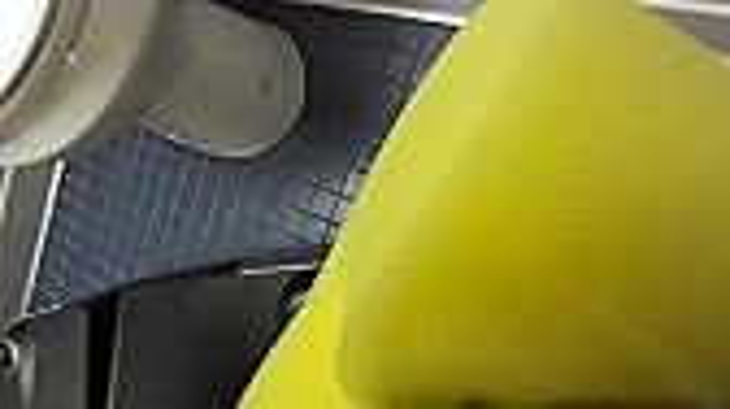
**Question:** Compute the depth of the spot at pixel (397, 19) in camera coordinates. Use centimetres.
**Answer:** around 66.2cm

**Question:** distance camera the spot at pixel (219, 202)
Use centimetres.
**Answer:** around 80.0cm

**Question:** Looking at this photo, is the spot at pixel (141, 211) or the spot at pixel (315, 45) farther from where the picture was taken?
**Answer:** the spot at pixel (141, 211)

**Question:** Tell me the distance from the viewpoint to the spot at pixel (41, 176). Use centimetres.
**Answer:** around 98.4cm

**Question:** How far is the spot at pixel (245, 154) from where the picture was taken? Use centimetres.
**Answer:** around 73.9cm

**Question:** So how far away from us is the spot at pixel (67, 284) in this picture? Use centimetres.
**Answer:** around 98.6cm

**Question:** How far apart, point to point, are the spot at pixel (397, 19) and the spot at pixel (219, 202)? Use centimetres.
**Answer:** around 49.9cm

